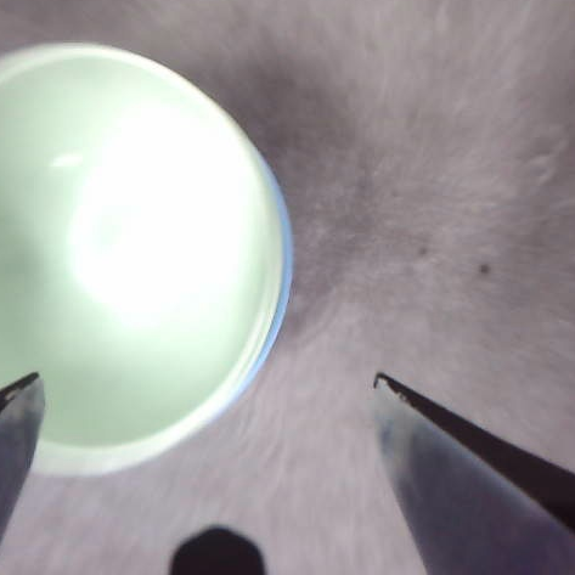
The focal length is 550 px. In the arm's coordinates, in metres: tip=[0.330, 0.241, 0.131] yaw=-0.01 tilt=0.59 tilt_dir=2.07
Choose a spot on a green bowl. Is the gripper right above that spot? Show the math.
Green bowl: at (86, 235)
Where the gripper would land: (285, 374)
Gap right in the image ≈ -0.091 m
Gap up in the image ≈ 0.064 m
Image right, in the arm's axes = (cos(yaw), sin(yaw)) = (cos(-0.01), sin(-0.01)) = (1.000, -0.010)
Image up, in the arm's axes = (-sin(yaw), cos(yaw)) = (0.010, 1.000)
Move = gap right · image right + gap up · image up = -0.091 · (1.000, -0.010) + 0.064 · (0.010, 1.000) = (-0.090, 0.065) m
New position = tip + move = (0.330, 0.241) + (-0.090, 0.065) = (0.240, 0.306) m
Distance to move = √((-0.090)² + 0.065²) = 0.111 m
Lined up (within 0.02 m)? 0.111 ≥ 0.02, so no
